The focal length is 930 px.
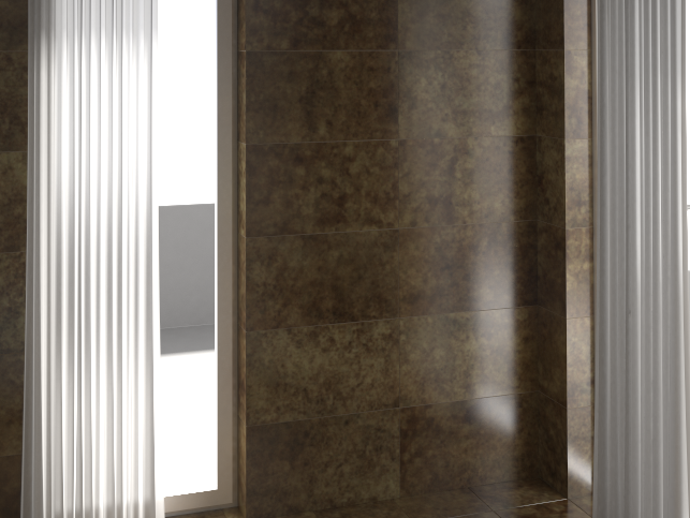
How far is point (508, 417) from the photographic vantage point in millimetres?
4186

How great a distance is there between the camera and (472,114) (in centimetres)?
385

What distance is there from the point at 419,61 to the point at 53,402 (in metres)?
1.88

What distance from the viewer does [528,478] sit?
4.27m

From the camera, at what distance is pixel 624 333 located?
140 inches

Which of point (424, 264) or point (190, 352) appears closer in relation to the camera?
point (424, 264)

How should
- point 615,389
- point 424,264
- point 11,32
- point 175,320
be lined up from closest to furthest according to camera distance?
point 11,32 → point 615,389 → point 424,264 → point 175,320

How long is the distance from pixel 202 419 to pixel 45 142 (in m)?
2.01

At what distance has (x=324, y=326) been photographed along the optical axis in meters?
3.80

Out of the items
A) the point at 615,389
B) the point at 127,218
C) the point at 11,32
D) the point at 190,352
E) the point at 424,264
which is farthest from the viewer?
the point at 190,352

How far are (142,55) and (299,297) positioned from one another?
113 cm

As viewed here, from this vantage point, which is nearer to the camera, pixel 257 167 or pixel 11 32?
pixel 11 32

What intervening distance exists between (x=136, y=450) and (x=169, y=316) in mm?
2709

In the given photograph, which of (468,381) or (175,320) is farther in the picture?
(175,320)

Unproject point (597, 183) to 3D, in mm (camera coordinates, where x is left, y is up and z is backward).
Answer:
(-933, 285, -3568)

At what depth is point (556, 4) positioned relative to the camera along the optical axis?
372cm

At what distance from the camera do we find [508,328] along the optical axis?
4105mm

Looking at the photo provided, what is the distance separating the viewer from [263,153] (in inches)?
140

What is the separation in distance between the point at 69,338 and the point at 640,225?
205cm

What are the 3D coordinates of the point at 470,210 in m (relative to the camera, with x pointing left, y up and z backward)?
(-0.51, 0.20, -3.94)

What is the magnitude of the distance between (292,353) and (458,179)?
96cm

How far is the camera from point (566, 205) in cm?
386

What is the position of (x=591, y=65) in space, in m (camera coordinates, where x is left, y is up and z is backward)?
(-1.00, 0.77, -3.78)
